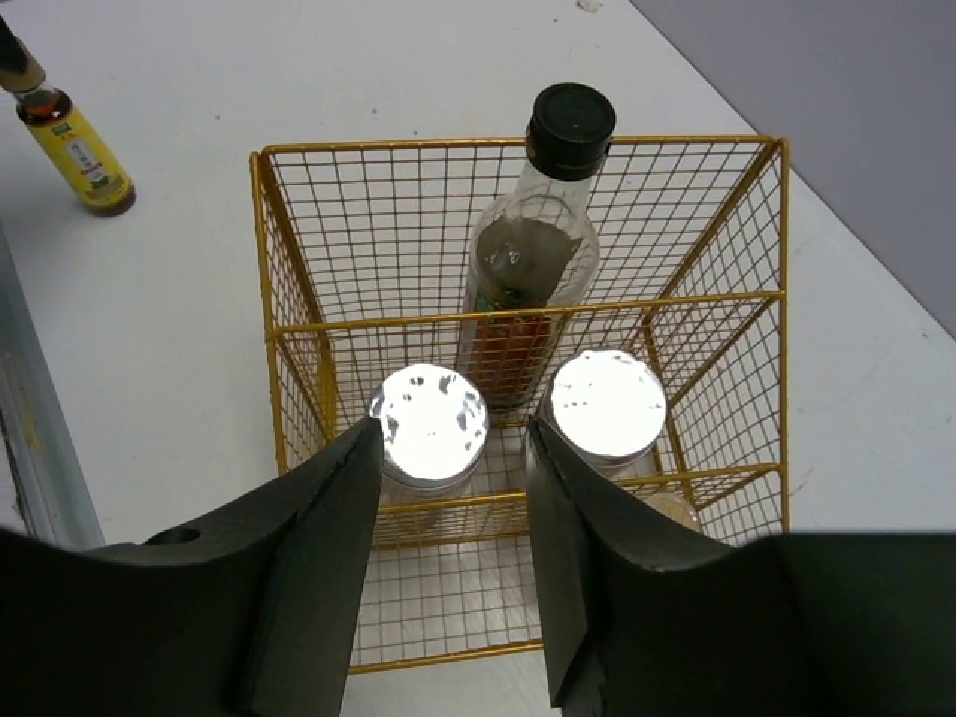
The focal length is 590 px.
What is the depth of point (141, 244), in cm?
50.5
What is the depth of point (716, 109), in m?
0.626
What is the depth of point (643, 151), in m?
0.592
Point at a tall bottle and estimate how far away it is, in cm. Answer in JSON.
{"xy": [57, 126], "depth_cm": 42.9}
